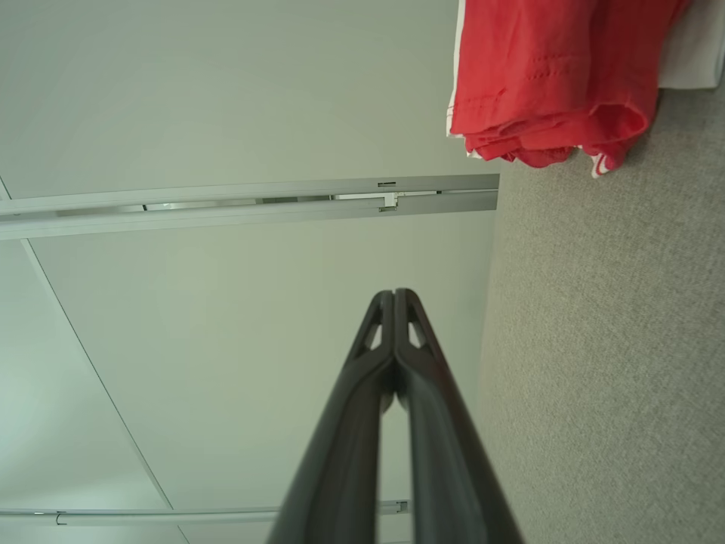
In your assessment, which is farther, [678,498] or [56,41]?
[56,41]

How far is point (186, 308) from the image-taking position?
2.414 feet

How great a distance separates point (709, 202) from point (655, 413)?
108 mm

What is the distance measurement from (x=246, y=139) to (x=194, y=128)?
0.269 ft

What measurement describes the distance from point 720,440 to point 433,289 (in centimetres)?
59.2

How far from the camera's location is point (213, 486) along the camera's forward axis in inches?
38.18

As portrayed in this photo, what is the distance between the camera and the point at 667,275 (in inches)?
6.73

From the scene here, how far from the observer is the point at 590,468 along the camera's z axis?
23.8 centimetres

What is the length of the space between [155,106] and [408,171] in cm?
41.3

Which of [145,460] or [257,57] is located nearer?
[257,57]

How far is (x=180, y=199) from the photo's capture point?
64.4cm

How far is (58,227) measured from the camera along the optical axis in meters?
0.66

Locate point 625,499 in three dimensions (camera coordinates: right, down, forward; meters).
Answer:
(0.151, 0.131, 0.201)

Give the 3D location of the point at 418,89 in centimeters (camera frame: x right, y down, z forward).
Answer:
(8.9, -29.0, 58.4)

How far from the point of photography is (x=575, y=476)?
10.23 inches

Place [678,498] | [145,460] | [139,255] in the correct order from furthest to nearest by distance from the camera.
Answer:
1. [145,460]
2. [139,255]
3. [678,498]

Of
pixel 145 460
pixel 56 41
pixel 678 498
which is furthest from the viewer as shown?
pixel 145 460

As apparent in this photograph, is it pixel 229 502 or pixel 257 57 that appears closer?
pixel 257 57

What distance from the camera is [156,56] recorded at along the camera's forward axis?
562 millimetres

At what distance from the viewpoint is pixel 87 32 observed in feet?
1.79

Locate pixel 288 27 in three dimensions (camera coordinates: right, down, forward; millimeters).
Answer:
(-109, -362, 550)

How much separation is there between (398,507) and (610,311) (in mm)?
1011

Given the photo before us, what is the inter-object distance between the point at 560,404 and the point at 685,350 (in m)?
0.14
